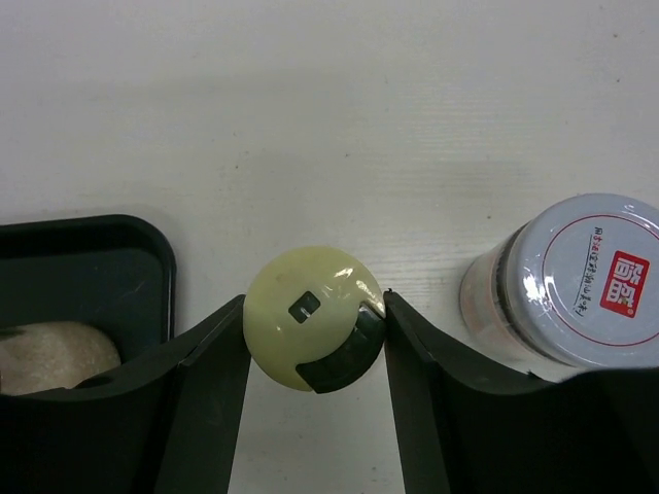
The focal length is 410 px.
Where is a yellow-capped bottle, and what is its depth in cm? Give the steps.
Location: (308, 324)
Opposite edges: (314, 246), (314, 391)
Size in pixels = 391 − 246 = 145 px
Real size ≈ 4.6 cm
Distance from the camera = focal length × real size / size in pixels = 410 × 4.6 / 145 = 13.0 cm
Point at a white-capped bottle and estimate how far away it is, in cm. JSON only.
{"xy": [587, 278], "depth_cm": 13.5}
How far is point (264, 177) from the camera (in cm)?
25.7
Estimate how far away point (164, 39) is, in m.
0.286
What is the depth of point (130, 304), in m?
0.247
